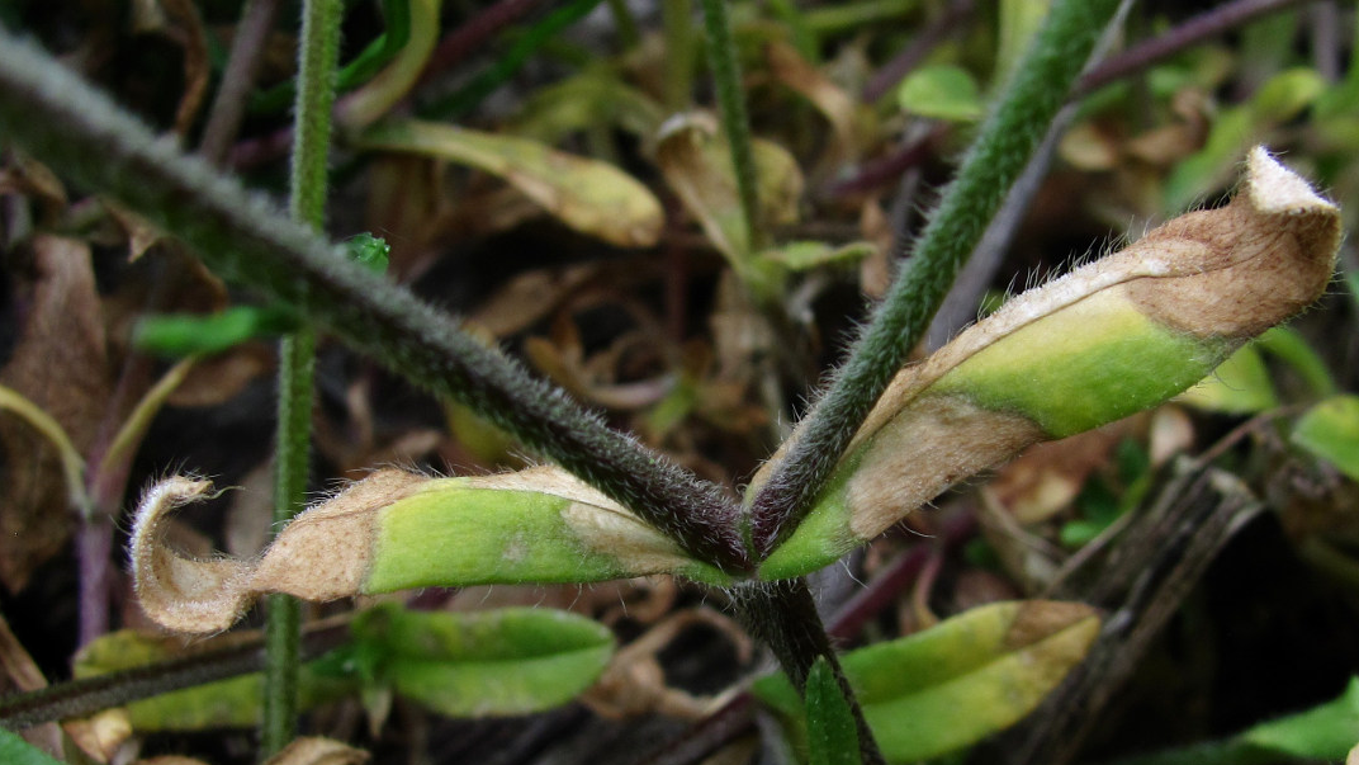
**larger object among the leaf at (406,541) and the pair of opposite leaves at (880,468)?**
pair of opposite leaves

**how wide would u say the green leaf at (957,675) is
Report lengths in cm. Digits only.**
0.5

**Which of these two is further from the camera: the brown dried leaf at (56,391), the leaf at (406,541)?**
brown dried leaf

